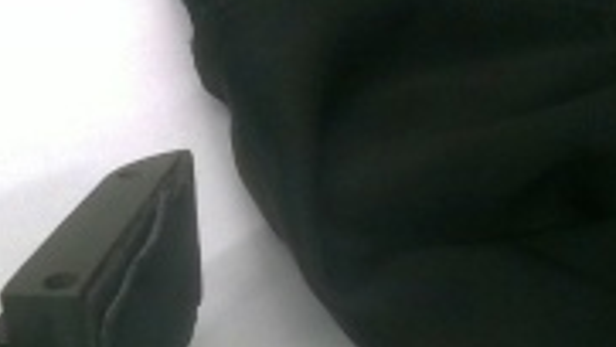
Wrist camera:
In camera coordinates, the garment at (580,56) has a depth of 15cm.
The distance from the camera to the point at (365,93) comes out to 14cm.
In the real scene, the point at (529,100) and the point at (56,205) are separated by 9cm, point to point.
